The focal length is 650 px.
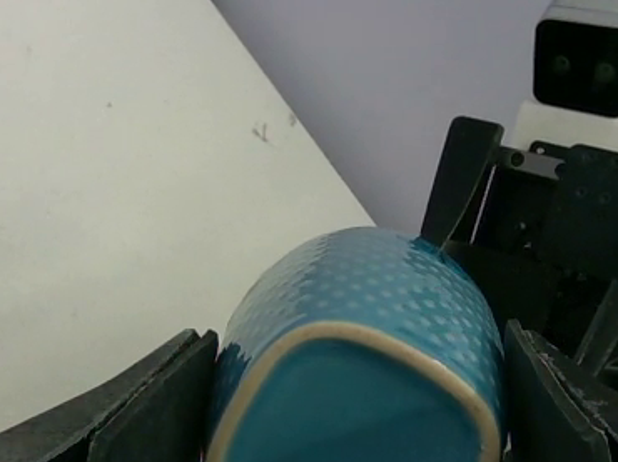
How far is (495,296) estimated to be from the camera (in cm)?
25.2

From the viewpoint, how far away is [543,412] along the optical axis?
3.78 inches

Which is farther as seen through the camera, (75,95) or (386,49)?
(386,49)

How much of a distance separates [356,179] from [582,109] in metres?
0.680

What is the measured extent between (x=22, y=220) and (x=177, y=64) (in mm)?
324

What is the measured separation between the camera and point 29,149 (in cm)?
58.5

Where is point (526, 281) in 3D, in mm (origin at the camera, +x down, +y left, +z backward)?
(20, -85, -247)

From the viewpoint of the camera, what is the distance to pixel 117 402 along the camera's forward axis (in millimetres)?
102

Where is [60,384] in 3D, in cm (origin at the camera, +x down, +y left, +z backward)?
(11.0, 17.5, -48.2)

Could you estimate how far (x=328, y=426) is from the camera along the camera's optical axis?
119 mm

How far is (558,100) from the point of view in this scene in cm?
26.7

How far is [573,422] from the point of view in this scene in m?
0.082

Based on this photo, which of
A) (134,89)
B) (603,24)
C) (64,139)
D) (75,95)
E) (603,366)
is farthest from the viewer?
(134,89)

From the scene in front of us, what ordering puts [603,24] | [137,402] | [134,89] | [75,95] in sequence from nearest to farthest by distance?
[137,402], [603,24], [75,95], [134,89]

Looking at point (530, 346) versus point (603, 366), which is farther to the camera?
point (603, 366)

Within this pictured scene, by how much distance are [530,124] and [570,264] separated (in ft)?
0.237

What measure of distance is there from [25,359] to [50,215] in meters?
0.132

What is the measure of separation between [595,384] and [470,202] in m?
0.158

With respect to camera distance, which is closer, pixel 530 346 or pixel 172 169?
pixel 530 346

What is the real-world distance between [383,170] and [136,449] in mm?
835

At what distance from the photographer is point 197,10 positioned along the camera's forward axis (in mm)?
894

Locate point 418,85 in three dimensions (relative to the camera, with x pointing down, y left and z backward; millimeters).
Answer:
(-192, -146, -861)

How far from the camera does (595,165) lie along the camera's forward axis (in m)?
0.241
